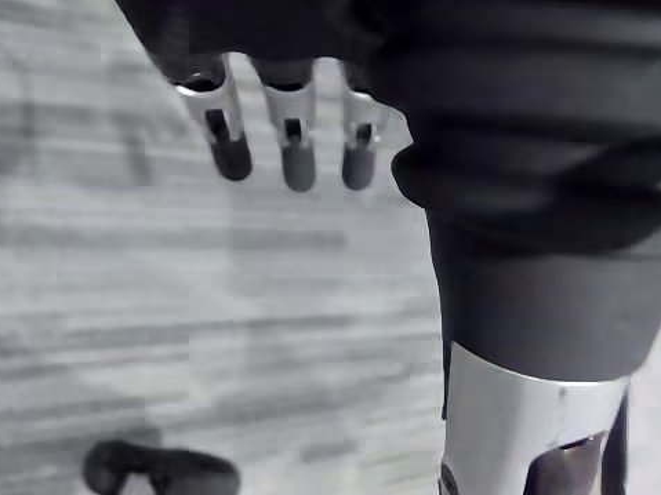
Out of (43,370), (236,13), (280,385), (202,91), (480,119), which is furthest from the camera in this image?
(280,385)

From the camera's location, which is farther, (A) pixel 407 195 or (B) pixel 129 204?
(B) pixel 129 204

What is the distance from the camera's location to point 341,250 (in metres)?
0.652

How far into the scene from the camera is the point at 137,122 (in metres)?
0.549

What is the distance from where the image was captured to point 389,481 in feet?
2.215

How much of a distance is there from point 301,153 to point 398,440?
61.7 cm

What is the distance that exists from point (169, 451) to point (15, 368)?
21.0 centimetres

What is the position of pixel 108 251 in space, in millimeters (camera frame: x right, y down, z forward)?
(-280, 6, 529)

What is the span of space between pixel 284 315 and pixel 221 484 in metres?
0.249

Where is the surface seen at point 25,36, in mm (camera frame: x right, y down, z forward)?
(-363, -251, 509)

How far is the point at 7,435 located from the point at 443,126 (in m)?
0.619

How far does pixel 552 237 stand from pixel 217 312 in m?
0.557

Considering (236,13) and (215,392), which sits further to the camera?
(215,392)

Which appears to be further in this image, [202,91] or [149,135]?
[149,135]

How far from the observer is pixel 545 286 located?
2.47 inches

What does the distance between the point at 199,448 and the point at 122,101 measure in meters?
0.471

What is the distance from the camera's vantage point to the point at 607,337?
0.066 metres

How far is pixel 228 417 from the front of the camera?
0.576 m

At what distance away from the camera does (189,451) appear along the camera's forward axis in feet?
1.820

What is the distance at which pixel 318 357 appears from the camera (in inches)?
24.81

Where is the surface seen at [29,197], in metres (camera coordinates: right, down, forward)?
(-0.357, -0.058, 0.501)

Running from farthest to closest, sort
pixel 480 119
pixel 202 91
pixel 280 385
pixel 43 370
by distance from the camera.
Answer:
pixel 280 385, pixel 43 370, pixel 202 91, pixel 480 119

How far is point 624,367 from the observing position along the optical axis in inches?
2.81
